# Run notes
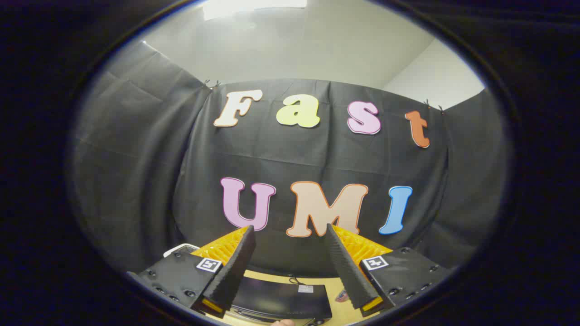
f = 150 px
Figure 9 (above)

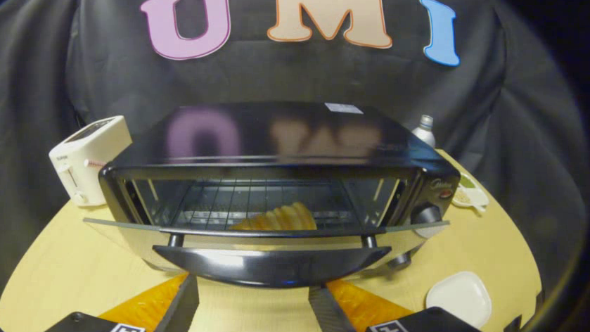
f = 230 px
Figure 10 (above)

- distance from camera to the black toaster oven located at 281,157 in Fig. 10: 17.9 cm
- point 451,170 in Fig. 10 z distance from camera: 18.3 cm
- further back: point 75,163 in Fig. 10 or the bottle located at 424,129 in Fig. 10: the bottle located at 424,129 in Fig. 10
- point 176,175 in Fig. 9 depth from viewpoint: 70.2 cm
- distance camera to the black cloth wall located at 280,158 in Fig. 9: 70.4 cm
